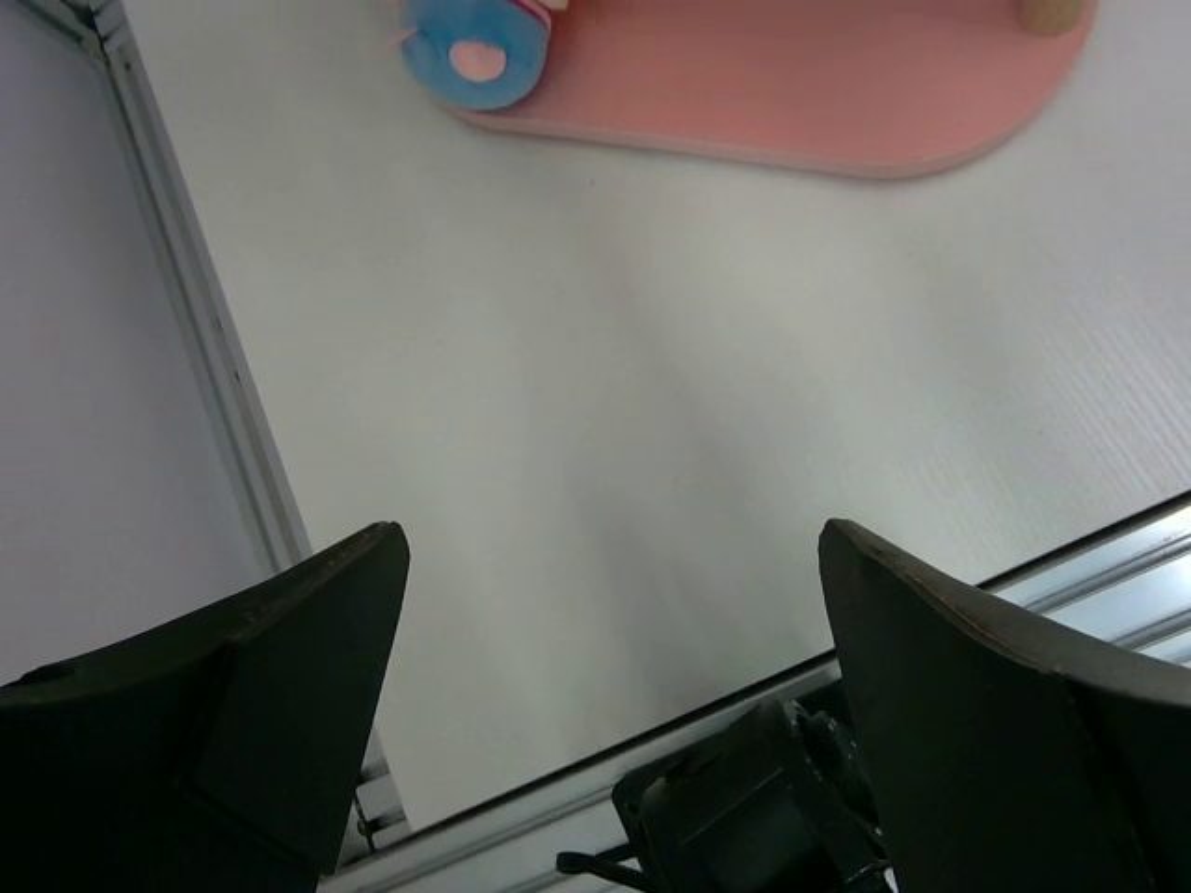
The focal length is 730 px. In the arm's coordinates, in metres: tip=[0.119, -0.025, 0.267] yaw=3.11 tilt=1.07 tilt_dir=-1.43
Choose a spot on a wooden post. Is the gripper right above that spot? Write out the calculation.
Wooden post: at (1044, 26)
Spot straight below the gripper: (755, 560)
Gap right in the picture: about 0.152 m
Gap up in the picture: about 0.253 m
Picture right, in the arm's axes = (cos(yaw), sin(yaw)) = (cos(3.11), sin(3.11)) = (-1.000, 0.032)
Picture up, in the arm's axes = (-sin(yaw), cos(yaw)) = (-0.032, -1.000)
Move = gap right * picture right + gap up * picture up = 0.152 * (-1.000, 0.032) + 0.253 * (-0.032, -1.000) = (-0.160, -0.248) m
New position = tip + move = (0.119, -0.025) + (-0.160, -0.248) = (-0.041, -0.273) m
Length of the move = sqrt((-0.160)^2 + (-0.248)^2) = 0.295 m
Lined up (within 0.02 m)? 0.295 >= 0.02, so no
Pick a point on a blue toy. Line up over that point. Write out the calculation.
Blue toy: at (473, 51)
Spot straight below the gripper: (755, 560)
Gap right in the picture: about -0.125 m
Gap up in the picture: about 0.261 m
Picture right, in the arm's axes = (cos(yaw), sin(yaw)) = (cos(3.11), sin(3.11)) = (-1.000, 0.032)
Picture up, in the arm's axes = (-sin(yaw), cos(yaw)) = (-0.032, -1.000)
Move = gap right * picture right + gap up * picture up = -0.125 * (-1.000, 0.032) + 0.261 * (-0.032, -1.000) = (0.117, -0.265) m
New position = tip + move = (0.119, -0.025) + (0.117, -0.265) = (0.236, -0.290) m
Length of the move = sqrt(0.117^2 + (-0.265)^2) = 0.290 m
Lined up to begin with (within 0.02 m)? 0.290 >= 0.02, so no
